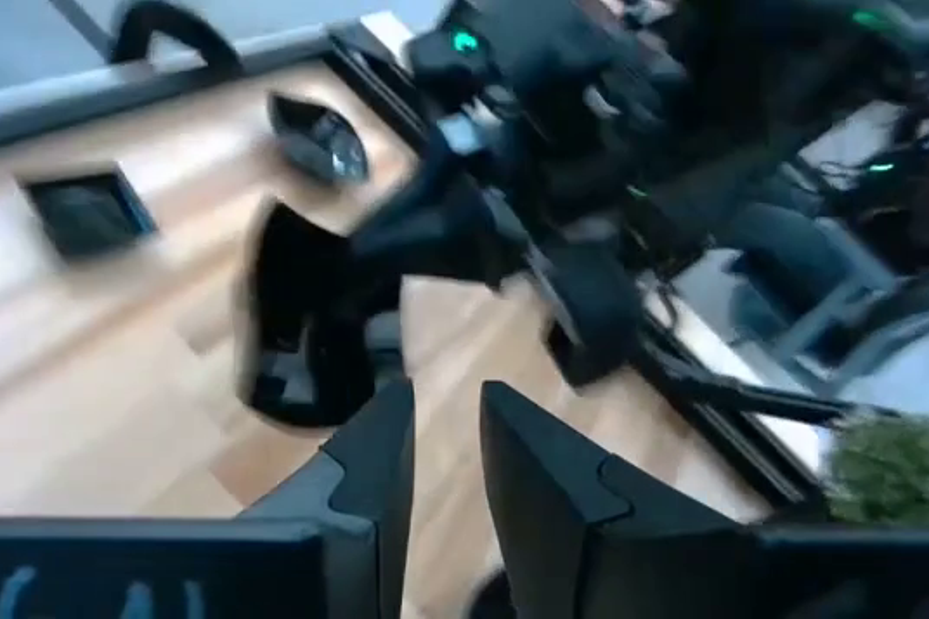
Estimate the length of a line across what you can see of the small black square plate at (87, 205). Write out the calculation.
Physical size: about 5.9 cm
Opposite edges: (43, 229), (128, 185)
Apparent size = sqrt((128 - 43)^2 + (229 - 185)^2) = 96 px
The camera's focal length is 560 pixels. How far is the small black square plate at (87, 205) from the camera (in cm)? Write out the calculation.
Depth = focal length * physical size / apparent size = 560 * 5.9 / 96 = 34.4 cm
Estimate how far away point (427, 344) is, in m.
0.450
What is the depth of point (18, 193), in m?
0.345
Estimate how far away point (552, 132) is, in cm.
21.4
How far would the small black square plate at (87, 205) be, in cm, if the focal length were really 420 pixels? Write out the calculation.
Depth = focal length * physical size / apparent size = 420 * 5.9 / 96 = 25.8 cm
